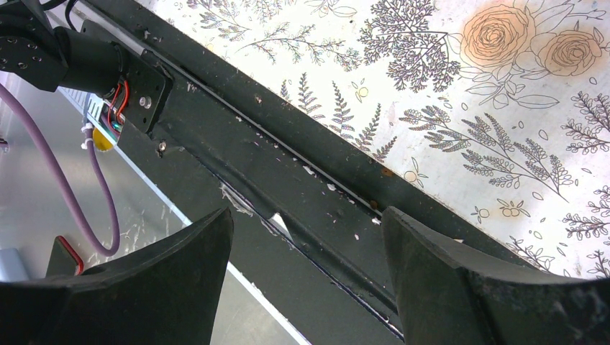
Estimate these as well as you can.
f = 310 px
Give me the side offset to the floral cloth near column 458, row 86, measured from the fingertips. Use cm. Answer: Right 10.1 cm
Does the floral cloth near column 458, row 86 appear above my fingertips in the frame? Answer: Yes
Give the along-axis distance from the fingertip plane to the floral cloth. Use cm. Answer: 9.6 cm
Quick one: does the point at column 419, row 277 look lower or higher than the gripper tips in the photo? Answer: Lower
